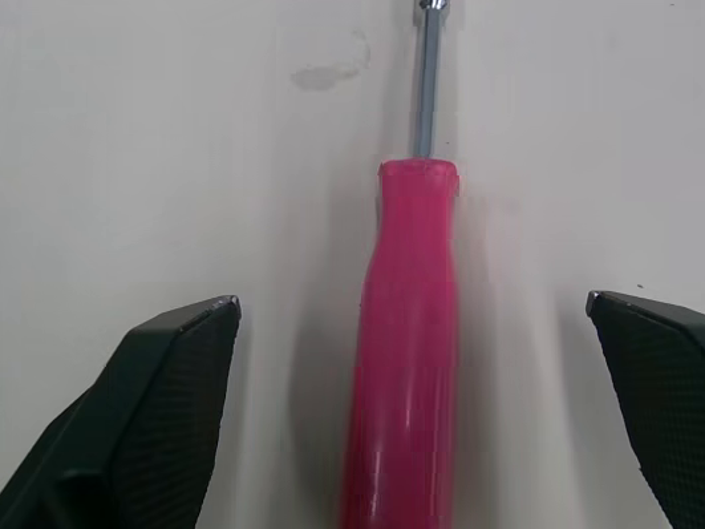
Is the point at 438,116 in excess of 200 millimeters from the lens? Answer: no
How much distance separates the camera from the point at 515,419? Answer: ~106 millimeters
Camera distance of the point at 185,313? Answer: ~85 millimeters
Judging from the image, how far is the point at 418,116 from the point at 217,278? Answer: ~62 millimeters
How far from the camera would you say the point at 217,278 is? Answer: ~120 millimeters
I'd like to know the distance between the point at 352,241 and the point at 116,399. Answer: ~69 millimeters
